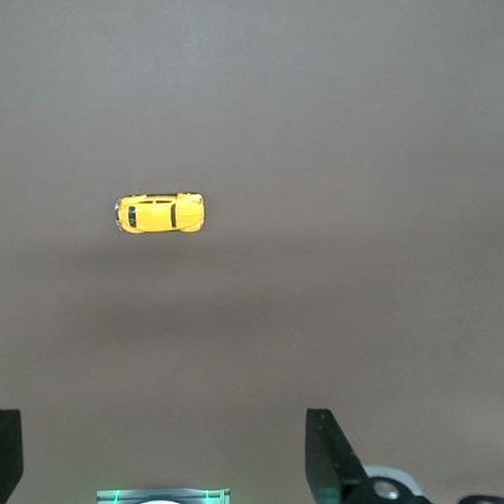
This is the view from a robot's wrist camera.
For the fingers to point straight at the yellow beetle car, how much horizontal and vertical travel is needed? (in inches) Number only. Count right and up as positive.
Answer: [-2.1, +2.0]
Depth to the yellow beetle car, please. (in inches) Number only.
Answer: 22.9
